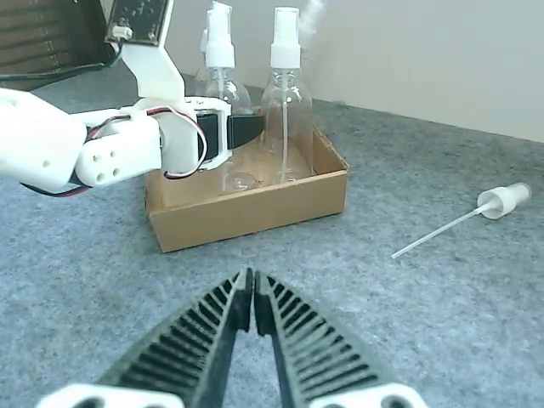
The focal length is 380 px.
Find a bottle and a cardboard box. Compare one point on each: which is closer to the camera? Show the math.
Bottle: at (287, 136), depth: about 31.8 cm
Cardboard box: at (189, 212), depth: about 27.6 cm
Compare the depths: 27.6 < 31.8
Answer: cardboard box
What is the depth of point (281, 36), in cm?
28.1
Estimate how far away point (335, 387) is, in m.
0.08
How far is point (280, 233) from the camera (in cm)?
30.8
